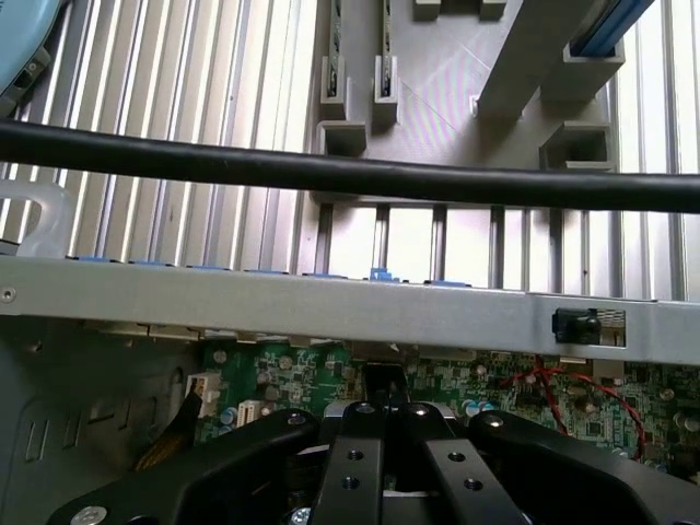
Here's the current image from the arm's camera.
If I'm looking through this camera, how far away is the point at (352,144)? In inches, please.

Roughly 11.3 in from the viewpoint.

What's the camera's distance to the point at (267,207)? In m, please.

The point at (267,207) sits about 0.304 m away.

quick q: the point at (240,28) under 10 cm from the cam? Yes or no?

no

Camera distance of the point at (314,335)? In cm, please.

11.9 cm from the camera.

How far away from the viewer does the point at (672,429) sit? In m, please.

The camera is 0.250 m from the point at (672,429).

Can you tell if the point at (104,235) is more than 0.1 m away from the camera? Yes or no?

yes

